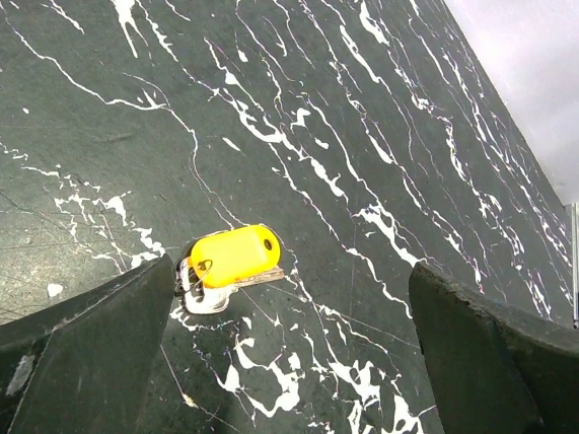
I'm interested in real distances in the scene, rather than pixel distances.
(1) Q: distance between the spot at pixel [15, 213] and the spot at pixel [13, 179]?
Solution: 1.1cm.
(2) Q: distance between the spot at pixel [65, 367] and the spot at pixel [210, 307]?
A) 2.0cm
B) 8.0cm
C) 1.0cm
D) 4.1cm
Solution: B
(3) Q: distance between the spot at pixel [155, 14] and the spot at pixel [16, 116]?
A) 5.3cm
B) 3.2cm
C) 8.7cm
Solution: C
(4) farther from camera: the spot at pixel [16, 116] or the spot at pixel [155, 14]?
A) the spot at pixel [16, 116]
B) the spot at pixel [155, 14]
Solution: B
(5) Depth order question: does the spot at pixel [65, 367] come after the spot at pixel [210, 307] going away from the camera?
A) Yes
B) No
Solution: B
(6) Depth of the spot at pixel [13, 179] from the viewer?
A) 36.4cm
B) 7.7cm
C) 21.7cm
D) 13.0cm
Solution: D
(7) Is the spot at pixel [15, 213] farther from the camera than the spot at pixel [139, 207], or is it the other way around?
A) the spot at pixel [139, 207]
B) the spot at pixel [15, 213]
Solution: A
